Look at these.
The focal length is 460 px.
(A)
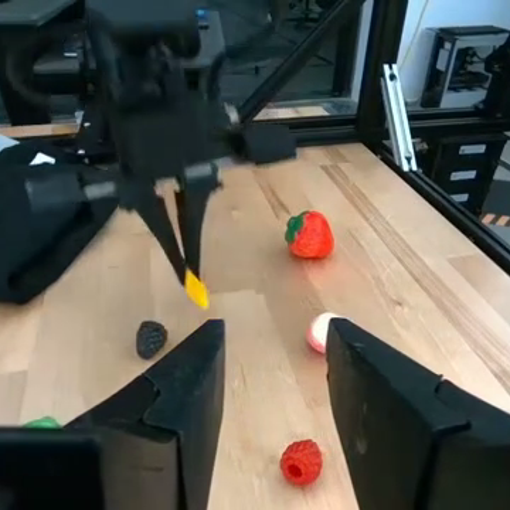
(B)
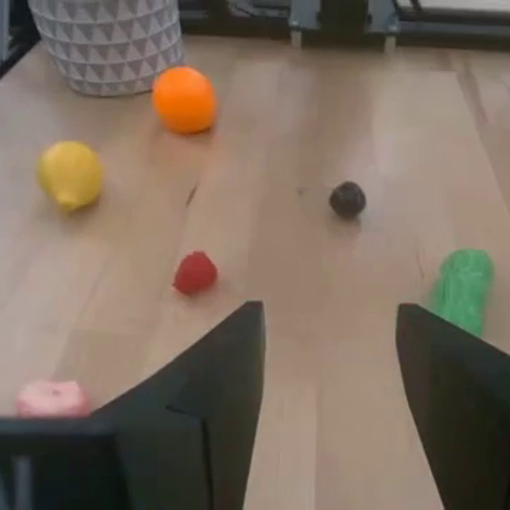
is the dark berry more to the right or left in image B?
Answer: Right
